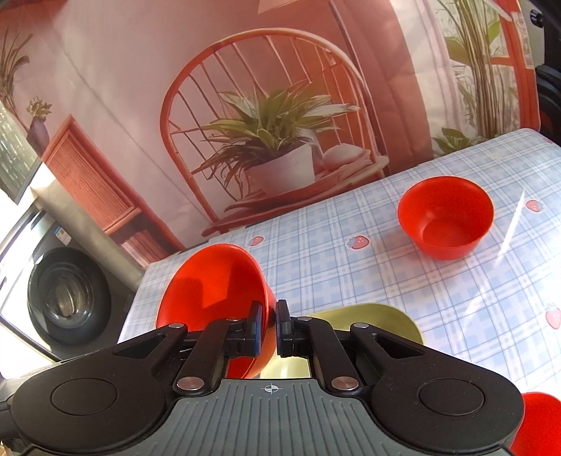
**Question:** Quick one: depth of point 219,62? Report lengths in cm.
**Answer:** About 36.1 centimeters

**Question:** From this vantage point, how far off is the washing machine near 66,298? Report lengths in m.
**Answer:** About 1.026 meters

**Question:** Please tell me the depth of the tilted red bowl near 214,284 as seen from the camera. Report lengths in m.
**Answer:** About 0.193 meters

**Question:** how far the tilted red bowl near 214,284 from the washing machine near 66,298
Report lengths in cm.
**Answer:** About 132.3 centimeters

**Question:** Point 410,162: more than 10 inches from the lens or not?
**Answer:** Yep

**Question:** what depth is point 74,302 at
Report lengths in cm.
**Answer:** About 105.7 centimeters

